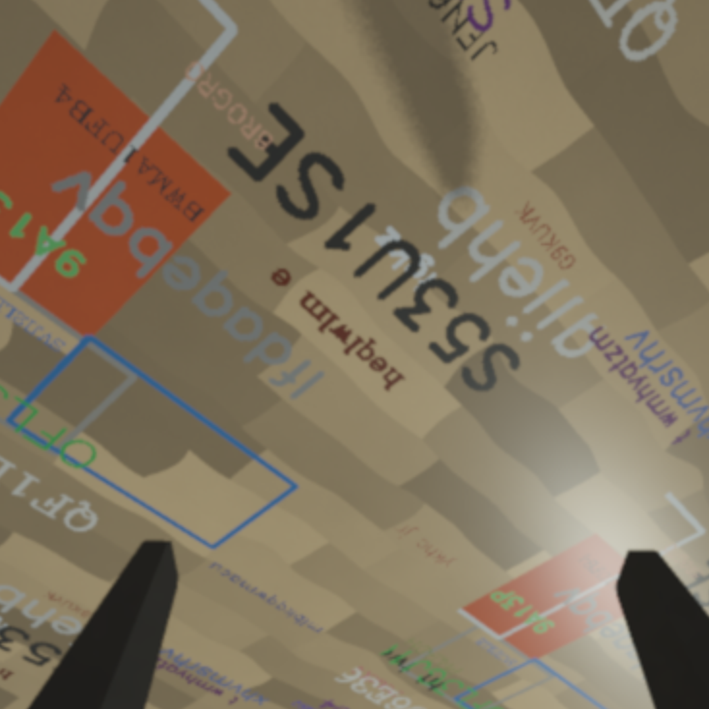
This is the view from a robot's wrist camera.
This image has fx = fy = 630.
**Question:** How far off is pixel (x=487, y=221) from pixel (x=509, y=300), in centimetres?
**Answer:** 2.3

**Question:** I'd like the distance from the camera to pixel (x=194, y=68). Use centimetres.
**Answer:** 13.2

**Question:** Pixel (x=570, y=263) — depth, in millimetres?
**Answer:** 156

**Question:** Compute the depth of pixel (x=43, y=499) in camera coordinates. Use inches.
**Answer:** 7.8

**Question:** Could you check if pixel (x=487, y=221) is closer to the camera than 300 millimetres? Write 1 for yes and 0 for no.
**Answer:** 1

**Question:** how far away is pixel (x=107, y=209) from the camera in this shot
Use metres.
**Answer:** 0.149

